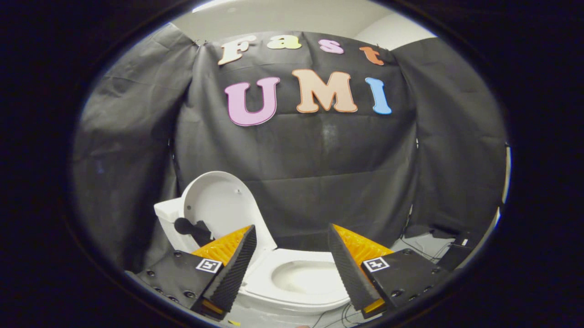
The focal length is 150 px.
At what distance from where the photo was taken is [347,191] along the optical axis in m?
0.780

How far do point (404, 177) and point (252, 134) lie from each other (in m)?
0.982

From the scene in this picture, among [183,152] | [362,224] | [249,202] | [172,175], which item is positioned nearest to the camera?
[249,202]

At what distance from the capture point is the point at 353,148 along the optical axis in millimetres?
758

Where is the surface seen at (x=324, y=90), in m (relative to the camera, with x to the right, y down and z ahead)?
(0.154, -0.489, 0.690)

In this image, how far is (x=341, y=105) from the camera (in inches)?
28.07

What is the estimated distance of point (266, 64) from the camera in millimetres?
657

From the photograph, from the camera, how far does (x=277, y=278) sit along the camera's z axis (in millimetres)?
366

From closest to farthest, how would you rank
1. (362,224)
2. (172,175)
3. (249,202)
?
(249,202) → (172,175) → (362,224)

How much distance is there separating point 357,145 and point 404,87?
2.614 feet

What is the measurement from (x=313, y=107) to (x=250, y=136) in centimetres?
36.9

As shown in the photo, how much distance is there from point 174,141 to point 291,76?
0.803 metres

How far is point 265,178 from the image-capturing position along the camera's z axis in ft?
2.458

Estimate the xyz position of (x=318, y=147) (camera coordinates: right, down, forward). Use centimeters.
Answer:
(11.6, -13.3, 74.9)

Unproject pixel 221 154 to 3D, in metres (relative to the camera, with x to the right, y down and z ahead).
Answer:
(-0.399, -0.098, 0.730)

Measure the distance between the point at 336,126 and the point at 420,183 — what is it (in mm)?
823

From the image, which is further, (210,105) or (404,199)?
(404,199)

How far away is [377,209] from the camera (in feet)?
2.609

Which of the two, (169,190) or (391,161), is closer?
(169,190)

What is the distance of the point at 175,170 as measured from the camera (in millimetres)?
650

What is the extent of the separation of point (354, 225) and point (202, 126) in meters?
1.114

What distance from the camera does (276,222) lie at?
2.478ft

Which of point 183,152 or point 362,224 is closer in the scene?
point 183,152
